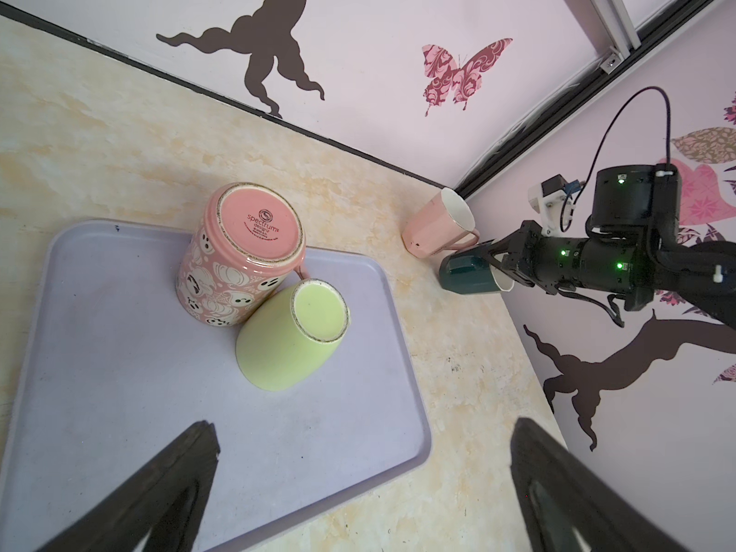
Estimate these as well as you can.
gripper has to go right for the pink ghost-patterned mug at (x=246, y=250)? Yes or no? no
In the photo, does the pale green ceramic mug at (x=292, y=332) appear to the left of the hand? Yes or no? yes
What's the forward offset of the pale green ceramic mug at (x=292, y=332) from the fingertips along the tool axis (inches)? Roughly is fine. roughly 5 inches
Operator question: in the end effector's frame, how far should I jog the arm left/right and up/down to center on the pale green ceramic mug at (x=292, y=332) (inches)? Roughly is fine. left: 2 inches, down: 3 inches
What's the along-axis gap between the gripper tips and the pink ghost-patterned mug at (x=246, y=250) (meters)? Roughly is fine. roughly 0.15 meters
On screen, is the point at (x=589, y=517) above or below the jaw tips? below
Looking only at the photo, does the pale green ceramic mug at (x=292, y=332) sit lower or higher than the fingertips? higher
